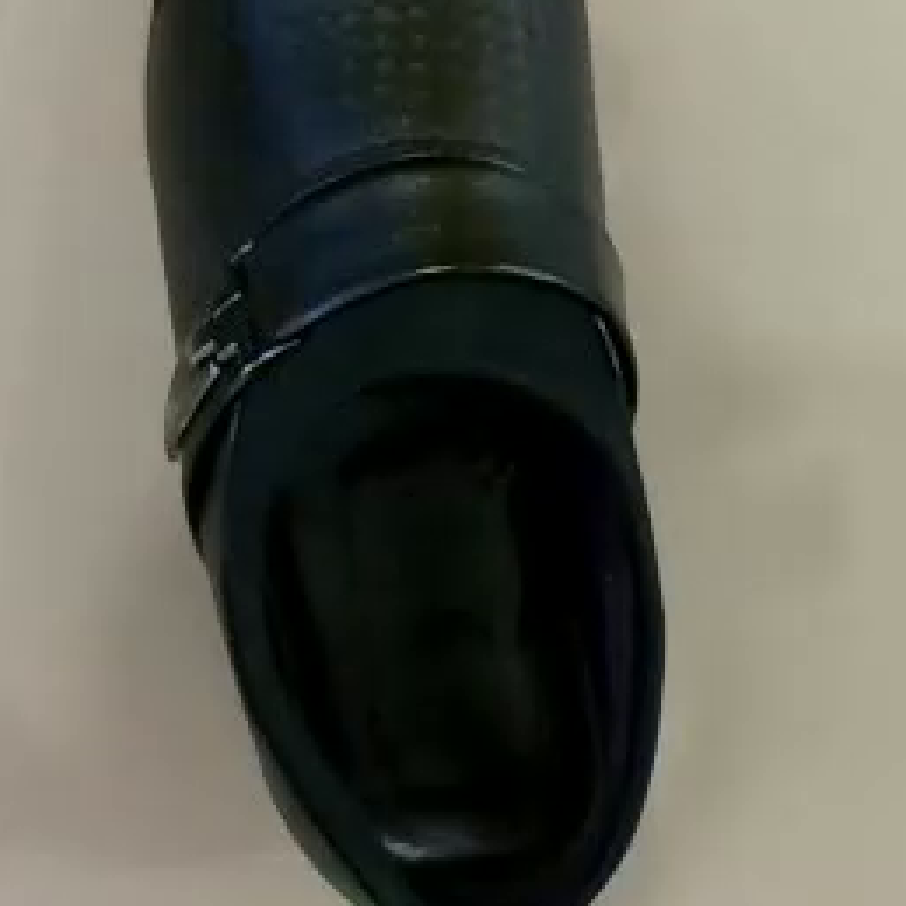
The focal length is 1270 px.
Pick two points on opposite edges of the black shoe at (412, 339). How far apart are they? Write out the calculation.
Physical size ≈ 7.1 cm
Edges: (185, 366), (619, 316)
Size in pixels = √((619 - 185)² + (366 - 316)²) = 437 px
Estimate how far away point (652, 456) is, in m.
0.294
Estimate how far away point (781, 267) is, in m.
0.290
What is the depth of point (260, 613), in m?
0.199
